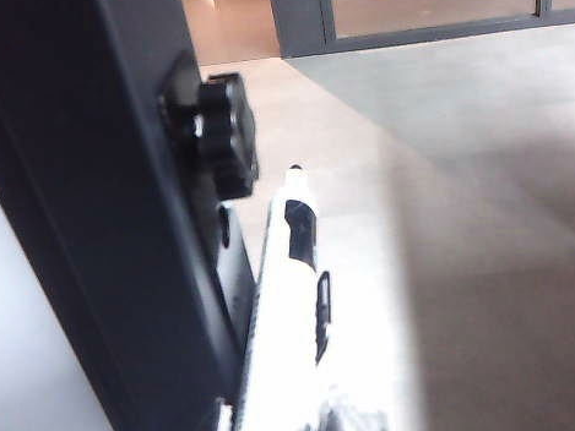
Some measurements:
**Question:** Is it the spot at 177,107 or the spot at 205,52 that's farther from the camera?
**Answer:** The spot at 205,52, by depth.

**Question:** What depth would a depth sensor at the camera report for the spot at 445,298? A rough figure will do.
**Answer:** It's 1.3 metres away.

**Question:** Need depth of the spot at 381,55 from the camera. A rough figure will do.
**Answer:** Estimated at 2.6 metres.

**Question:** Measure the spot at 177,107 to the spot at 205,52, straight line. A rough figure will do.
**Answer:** I get 3.0 metres.

